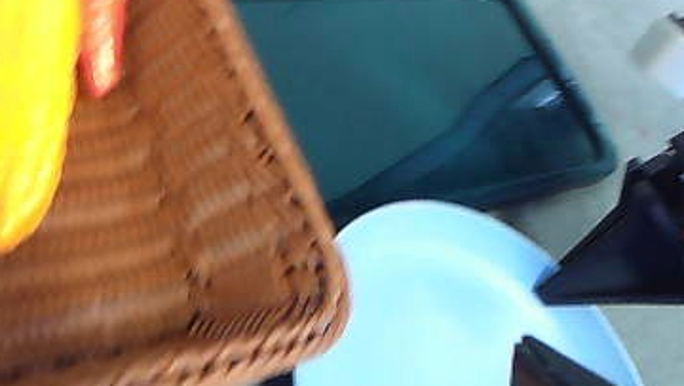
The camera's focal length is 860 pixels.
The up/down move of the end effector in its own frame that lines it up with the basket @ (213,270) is 0.102 metres down.
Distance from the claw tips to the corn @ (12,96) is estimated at 0.227 metres.
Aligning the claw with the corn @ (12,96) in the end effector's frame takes 0.089 metres left and 0.021 metres down.
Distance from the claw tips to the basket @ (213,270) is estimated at 0.243 metres.
